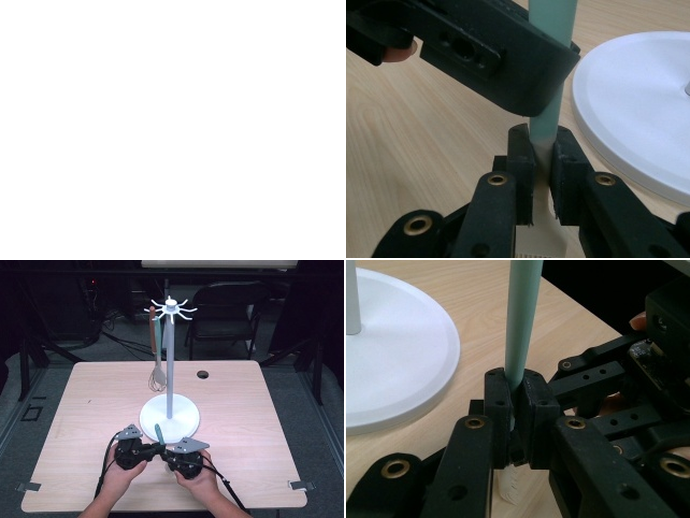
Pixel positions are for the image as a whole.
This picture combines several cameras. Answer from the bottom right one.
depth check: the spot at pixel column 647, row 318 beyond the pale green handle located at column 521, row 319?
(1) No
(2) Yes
2
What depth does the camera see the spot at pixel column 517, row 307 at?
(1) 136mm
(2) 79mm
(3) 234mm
2
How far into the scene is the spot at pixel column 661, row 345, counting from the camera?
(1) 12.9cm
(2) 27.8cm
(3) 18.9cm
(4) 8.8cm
1
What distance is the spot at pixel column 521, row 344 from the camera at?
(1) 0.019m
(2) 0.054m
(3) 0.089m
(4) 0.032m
3
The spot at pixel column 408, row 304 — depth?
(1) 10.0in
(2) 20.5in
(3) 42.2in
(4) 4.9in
1
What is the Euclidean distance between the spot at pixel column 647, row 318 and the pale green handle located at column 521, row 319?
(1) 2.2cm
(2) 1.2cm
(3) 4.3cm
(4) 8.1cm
4
